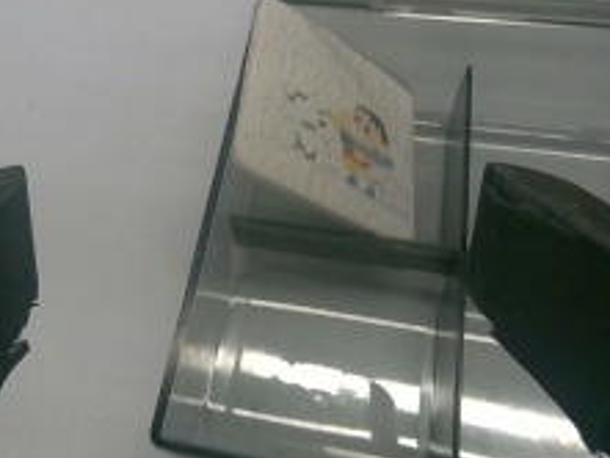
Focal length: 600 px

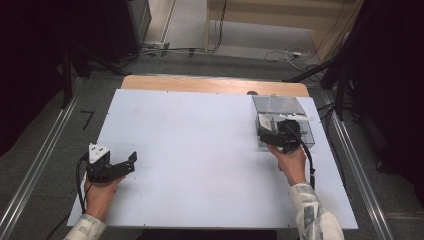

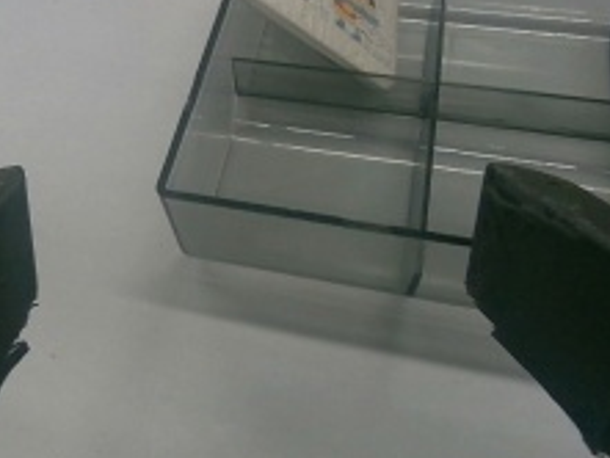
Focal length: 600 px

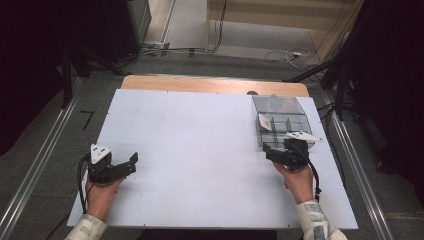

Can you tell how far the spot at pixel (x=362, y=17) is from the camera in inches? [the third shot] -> 7.3
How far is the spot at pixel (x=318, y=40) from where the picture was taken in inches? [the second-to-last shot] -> 6.6
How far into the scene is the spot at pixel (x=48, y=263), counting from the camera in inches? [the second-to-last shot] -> 6.7
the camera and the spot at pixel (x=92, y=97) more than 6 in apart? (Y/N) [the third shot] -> Y
